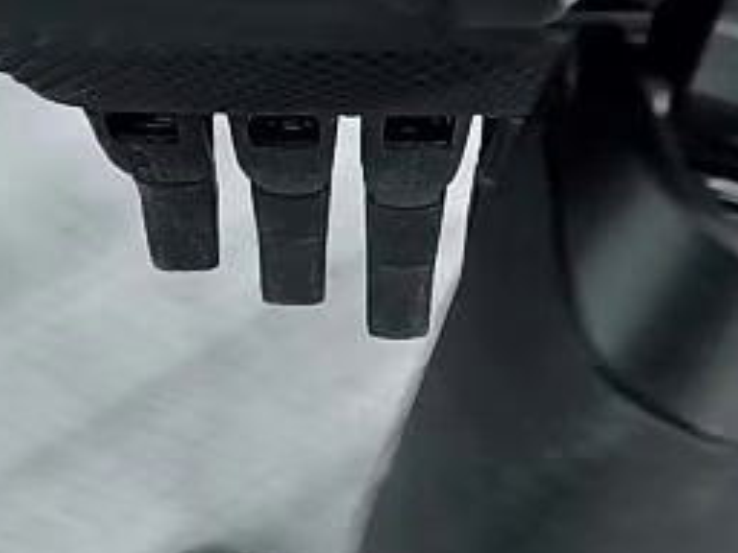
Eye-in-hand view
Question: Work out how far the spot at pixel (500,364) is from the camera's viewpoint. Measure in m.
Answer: It's about 0.062 m away.

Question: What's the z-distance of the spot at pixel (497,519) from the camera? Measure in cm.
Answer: 6.3 cm from the camera.

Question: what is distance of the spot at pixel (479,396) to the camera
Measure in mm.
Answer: Approximately 64 mm.

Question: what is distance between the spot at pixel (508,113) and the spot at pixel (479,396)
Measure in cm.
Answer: Just about 3.2 cm.

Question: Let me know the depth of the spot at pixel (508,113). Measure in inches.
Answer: 3.3 in or so.

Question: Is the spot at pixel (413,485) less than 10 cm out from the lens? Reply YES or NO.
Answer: YES

